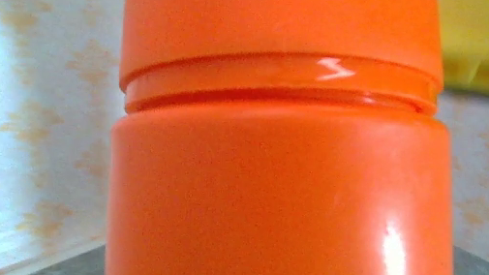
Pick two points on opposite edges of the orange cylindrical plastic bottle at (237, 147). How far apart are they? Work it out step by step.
Physical span ~ 5.2 cm
Opposite edges: (112, 147), (448, 147)
Span in pixels = 448 - 112 = 336 px
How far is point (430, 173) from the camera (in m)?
0.056
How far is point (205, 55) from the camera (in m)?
0.051
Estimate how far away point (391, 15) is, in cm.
5.4
